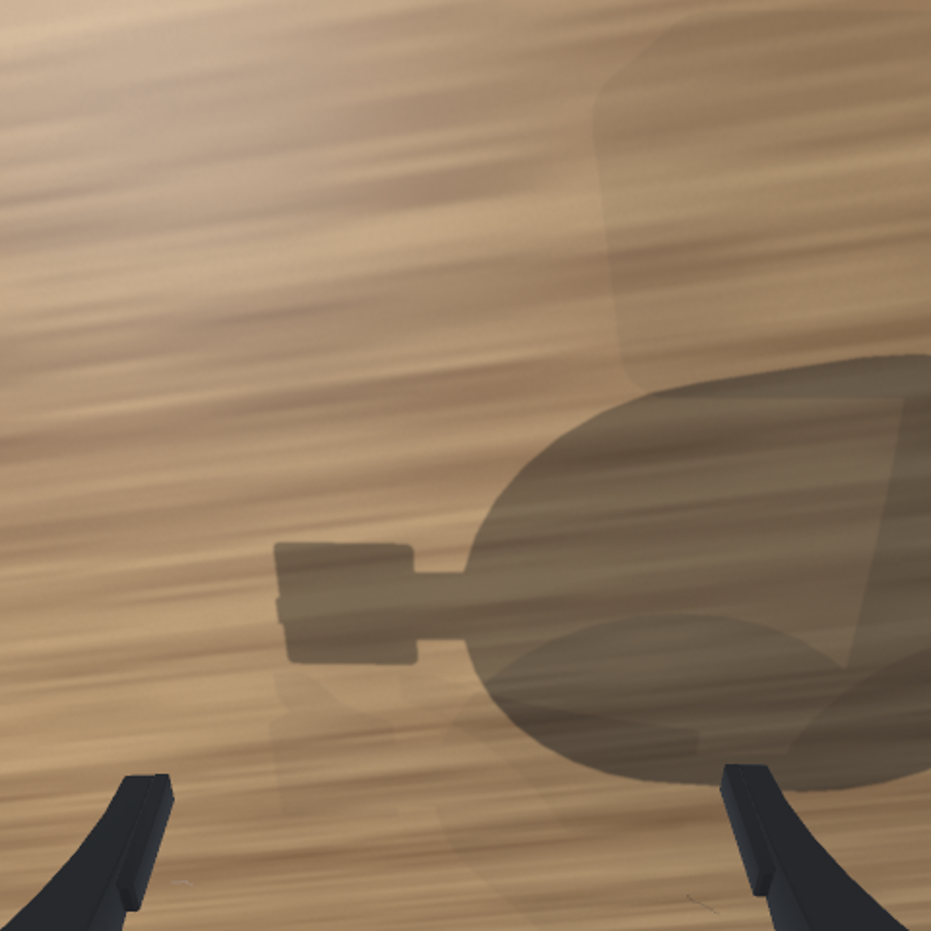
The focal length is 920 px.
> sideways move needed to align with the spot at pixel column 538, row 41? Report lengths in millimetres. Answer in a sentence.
Seen from the wrist camera, the spot at pixel column 538, row 41 is offset from the fingertips by 13 mm to the right.
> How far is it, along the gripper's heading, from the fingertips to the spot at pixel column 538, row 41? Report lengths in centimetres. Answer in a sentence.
The fingertips would draw even with the spot at pixel column 538, row 41 after a forward move of 3.5 cm.
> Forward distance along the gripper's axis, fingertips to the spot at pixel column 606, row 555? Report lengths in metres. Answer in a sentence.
Counting only the direction the gripper points, the spot at pixel column 606, row 555 is ahead of the jaw tips by 0.036 m.
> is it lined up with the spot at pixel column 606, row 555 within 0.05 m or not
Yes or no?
Yes.
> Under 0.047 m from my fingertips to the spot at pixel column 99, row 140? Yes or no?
No.
